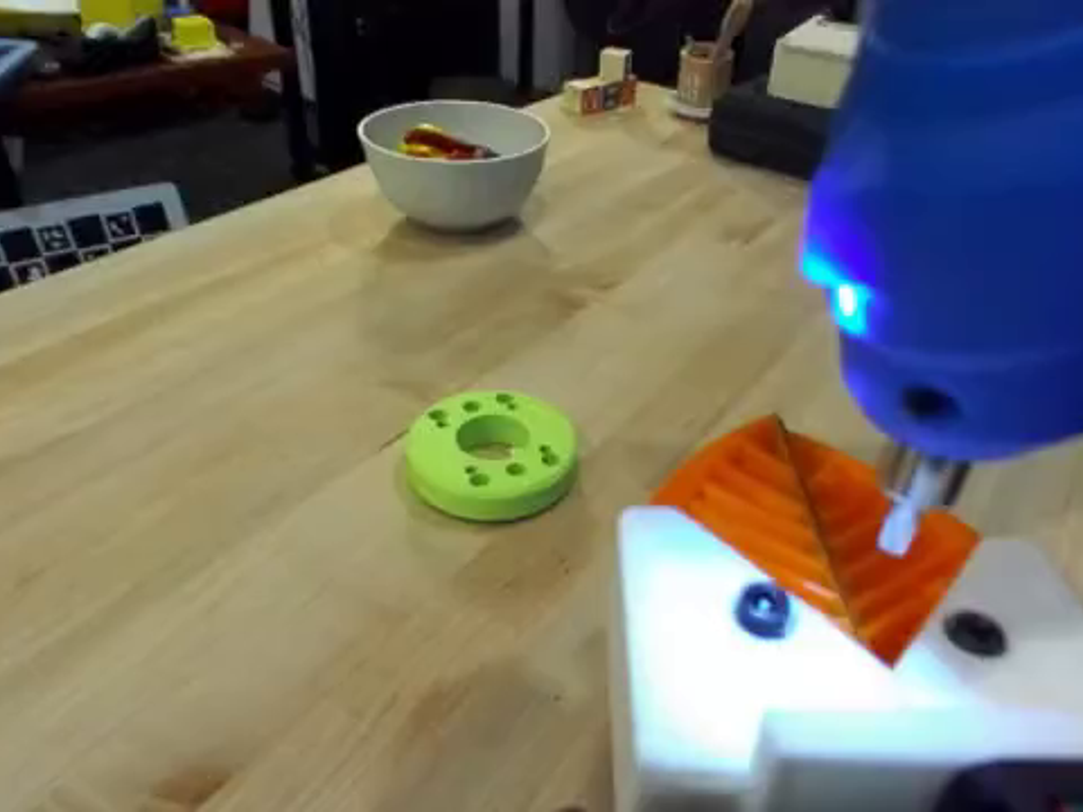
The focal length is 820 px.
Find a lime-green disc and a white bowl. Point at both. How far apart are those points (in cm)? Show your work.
Lime-green disc: at (488, 440), depth ≈ 44.2 cm
White bowl: at (459, 195), depth ≈ 61.7 cm
Offset across the image ≈ 18.4 cm
Depth offset = 61.7 - 44.2 = 17.5 cm
Straight-line distance = √(offset across the image² + depth offset²) = √(18.4² + 17.5²) = 25.4 cm
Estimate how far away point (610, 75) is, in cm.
95.4
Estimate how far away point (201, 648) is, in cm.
33.6
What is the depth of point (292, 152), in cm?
281.5
